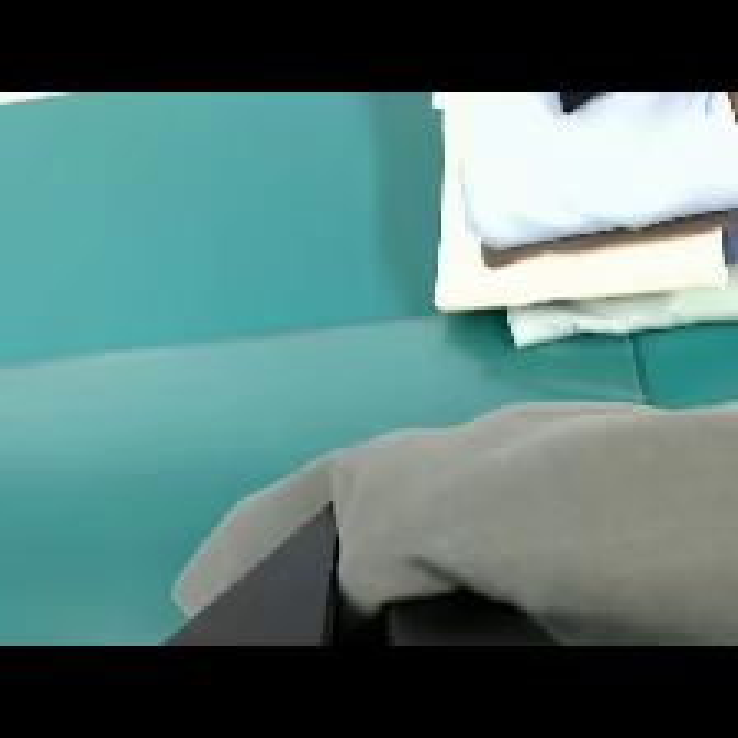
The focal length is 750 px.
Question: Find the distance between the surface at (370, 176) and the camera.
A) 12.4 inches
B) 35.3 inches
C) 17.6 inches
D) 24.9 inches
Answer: D

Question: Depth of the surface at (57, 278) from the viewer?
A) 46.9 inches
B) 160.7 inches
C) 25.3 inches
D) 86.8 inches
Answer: C

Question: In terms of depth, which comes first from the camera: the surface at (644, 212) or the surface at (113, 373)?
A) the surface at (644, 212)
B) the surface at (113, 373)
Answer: A

